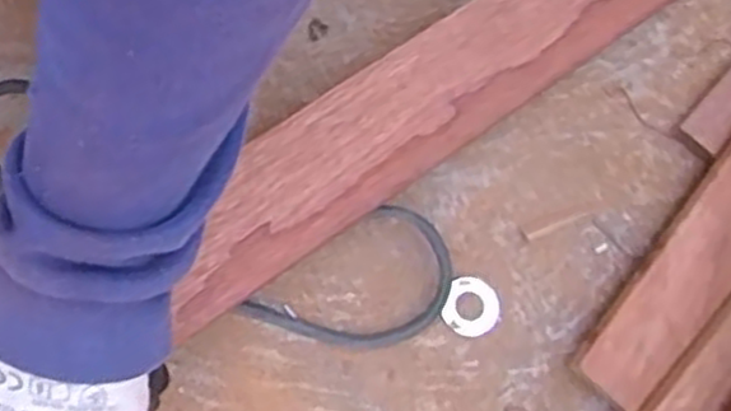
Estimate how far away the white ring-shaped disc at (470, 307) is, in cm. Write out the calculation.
Edge pixels: (470, 275), (470, 339)
Real span ≈ 3.5 cm
Span in the image = 339 - 275 = 64 px
Focal length ≈ 890 px
Distance from the camera = focal length × real span / span in the image = 890 × 3.5 / 64 = 48.7 cm
